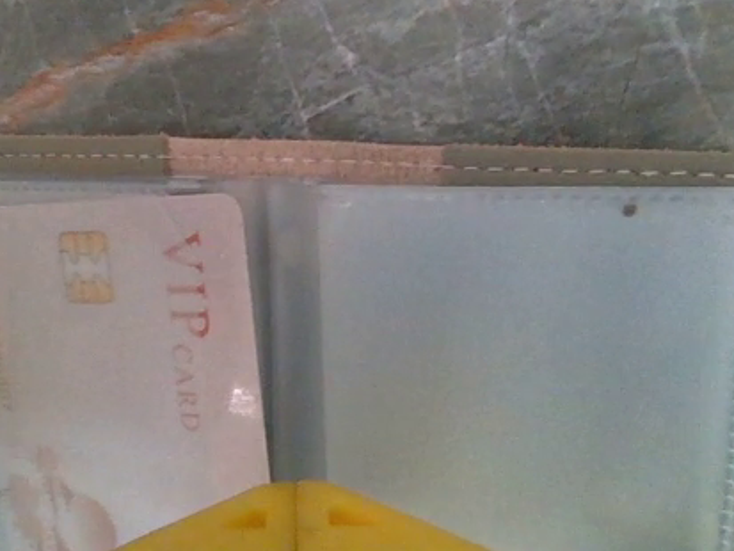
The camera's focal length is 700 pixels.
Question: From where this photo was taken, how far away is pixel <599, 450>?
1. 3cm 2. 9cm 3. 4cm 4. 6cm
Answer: 2. 9cm

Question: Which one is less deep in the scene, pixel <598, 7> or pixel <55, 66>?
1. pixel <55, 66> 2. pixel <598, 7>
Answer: 2. pixel <598, 7>

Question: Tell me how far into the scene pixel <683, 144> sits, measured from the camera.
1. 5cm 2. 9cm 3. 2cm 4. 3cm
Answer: 2. 9cm

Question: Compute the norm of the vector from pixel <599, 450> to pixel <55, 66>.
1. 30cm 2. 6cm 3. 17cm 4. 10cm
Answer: 4. 10cm

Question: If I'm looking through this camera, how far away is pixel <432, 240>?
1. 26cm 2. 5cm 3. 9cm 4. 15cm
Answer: 3. 9cm

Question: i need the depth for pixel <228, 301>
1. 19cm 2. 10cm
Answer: 2. 10cm

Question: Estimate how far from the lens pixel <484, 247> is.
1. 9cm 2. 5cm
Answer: 1. 9cm

